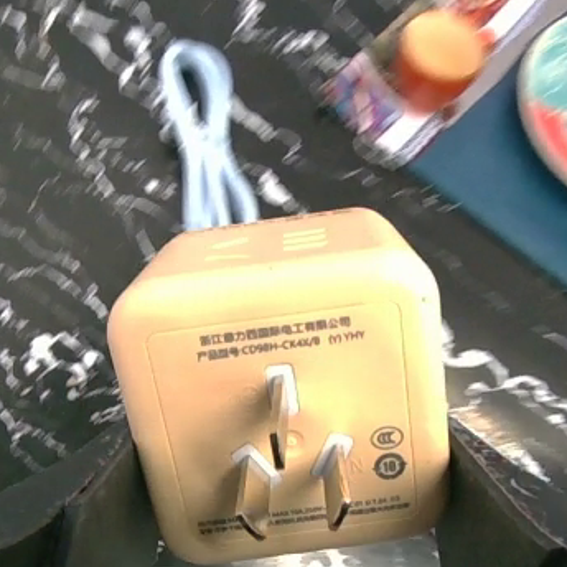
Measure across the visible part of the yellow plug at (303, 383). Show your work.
Physical size ≈ 5.5 cm
Opposite edges: (126, 409), (440, 364)
Apparent size = sqrt((440 - 126)^2 + (409 - 364)^2) = 317 px
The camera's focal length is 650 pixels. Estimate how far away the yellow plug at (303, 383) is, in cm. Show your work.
Distance = focal length * physical size / apparent size = 650 * 5.5 / 317 = 11.3 cm
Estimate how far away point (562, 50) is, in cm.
53.3
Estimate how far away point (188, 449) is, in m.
0.115
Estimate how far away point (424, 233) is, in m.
0.473
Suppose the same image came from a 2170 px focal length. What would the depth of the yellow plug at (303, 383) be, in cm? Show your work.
Distance = focal length * physical size / apparent size = 2170 * 5.5 / 317 = 37.6 cm
